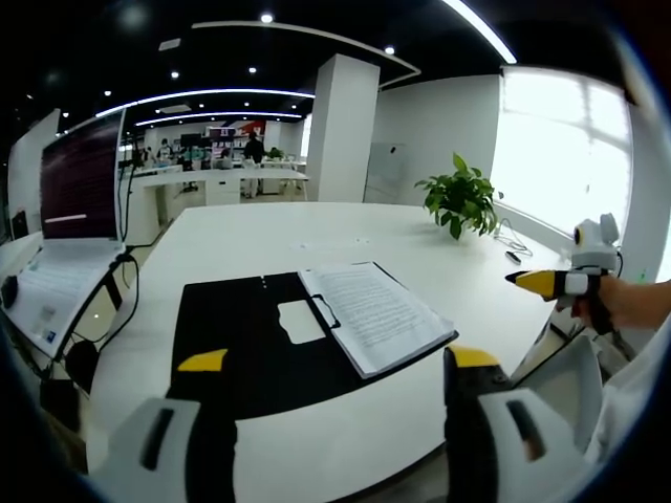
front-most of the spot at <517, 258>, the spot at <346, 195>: spot at <517, 258>
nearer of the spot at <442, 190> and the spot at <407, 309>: spot at <407, 309>
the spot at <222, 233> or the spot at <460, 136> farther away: spot at <460, 136>
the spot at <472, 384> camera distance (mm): 66
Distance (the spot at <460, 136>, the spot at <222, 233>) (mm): 2928
